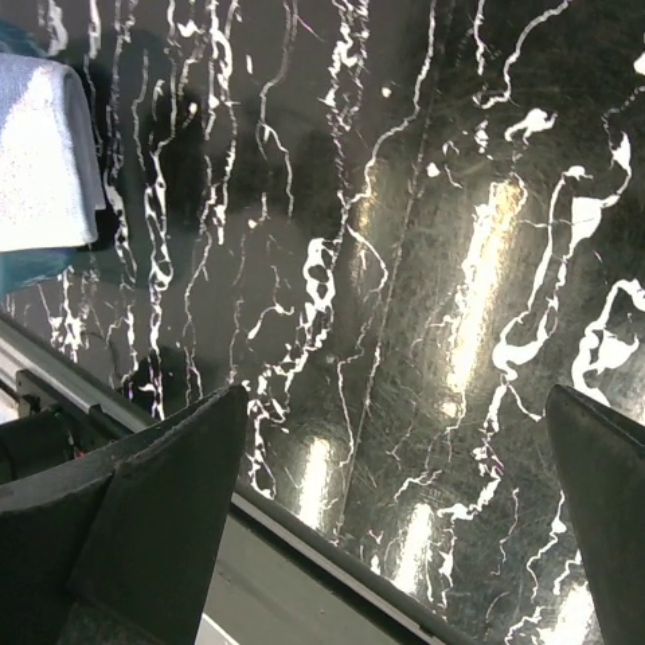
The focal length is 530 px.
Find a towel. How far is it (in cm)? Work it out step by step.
Position in the image: (34, 175)
Edges: (35, 58), (35, 247)
Size in the image = 247 - 58 = 189 px
Real size: about 12.8 cm
Distance from the camera = focal length * real size / size in the image = 530 * 12.8 / 189 = 35.9 cm
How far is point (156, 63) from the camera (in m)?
0.361
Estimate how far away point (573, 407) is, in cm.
13.0
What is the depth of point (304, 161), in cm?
31.0
